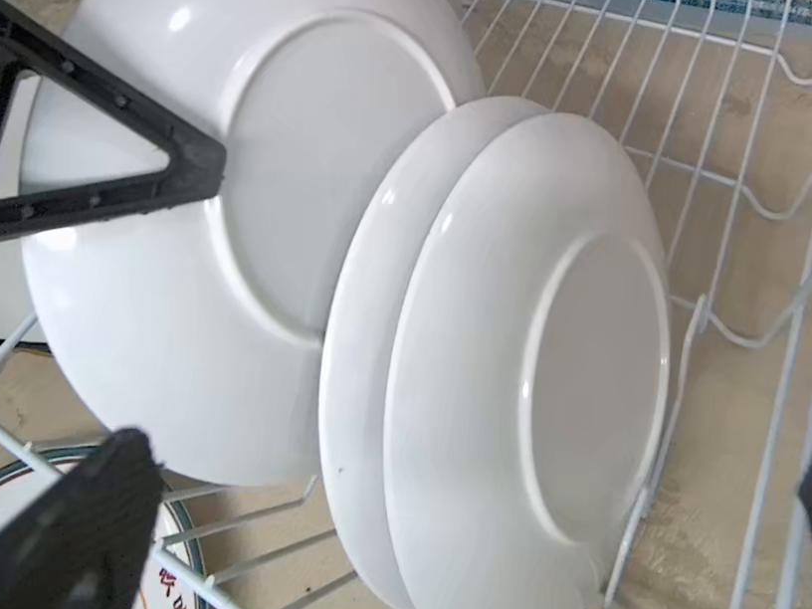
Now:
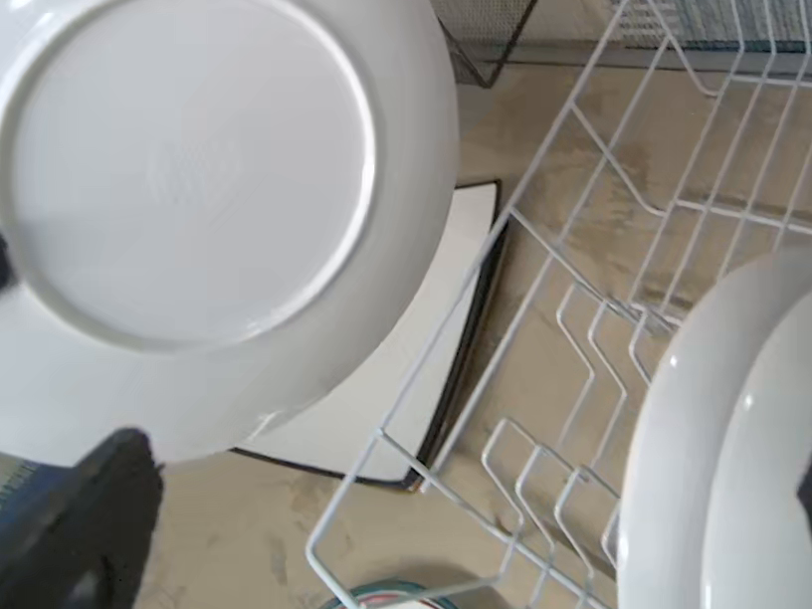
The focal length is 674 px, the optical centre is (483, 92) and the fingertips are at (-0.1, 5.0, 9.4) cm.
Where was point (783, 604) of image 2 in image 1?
[468, 359]
